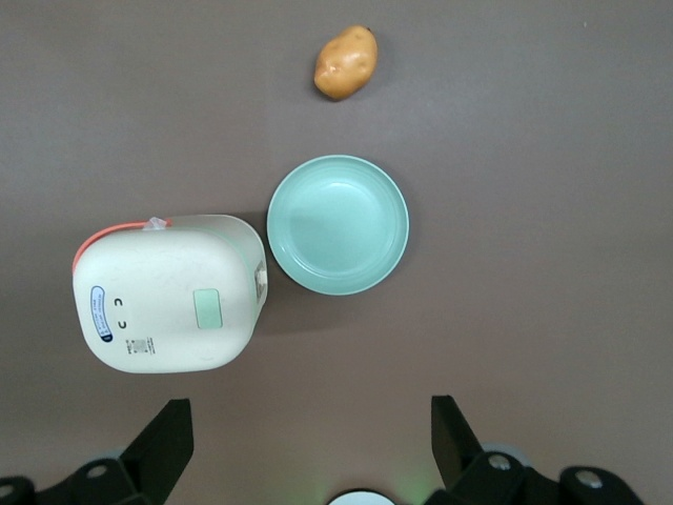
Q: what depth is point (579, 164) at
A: ~57.7 cm
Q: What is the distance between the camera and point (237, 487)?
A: ~70.1 cm
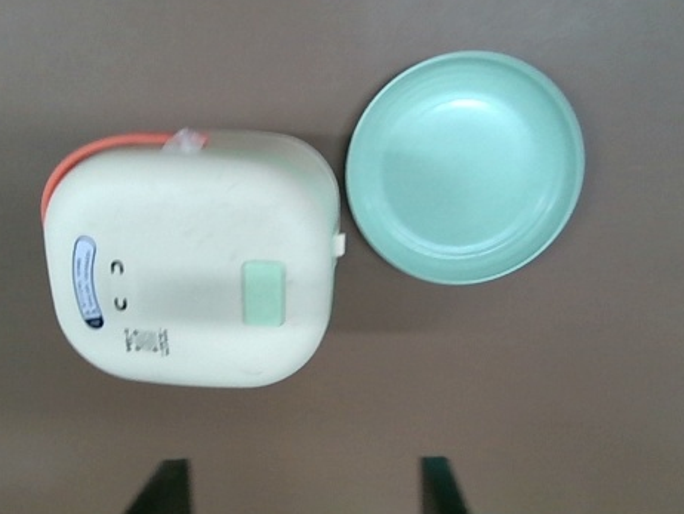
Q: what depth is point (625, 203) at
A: ~51.1 cm
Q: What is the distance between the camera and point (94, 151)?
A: ~38.1 cm
